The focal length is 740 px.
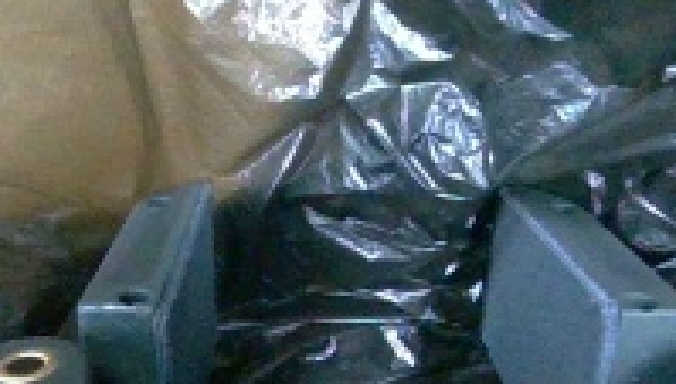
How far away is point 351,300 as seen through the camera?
105 millimetres

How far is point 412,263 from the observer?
0.103m

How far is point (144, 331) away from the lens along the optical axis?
7.1 centimetres

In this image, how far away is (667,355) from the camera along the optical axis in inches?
2.89

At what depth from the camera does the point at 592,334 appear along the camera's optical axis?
7.5cm

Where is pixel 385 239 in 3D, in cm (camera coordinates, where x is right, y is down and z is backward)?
(0.6, 0.7, -10.2)

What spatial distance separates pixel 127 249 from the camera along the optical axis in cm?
8.3

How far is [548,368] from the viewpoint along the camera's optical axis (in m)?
0.085

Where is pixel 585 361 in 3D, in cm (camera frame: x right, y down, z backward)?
(2.5, 1.7, -7.7)

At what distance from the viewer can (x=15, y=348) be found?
0.070m

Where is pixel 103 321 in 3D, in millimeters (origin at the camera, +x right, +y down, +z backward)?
(-23, 13, -71)

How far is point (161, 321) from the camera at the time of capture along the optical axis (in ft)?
0.237
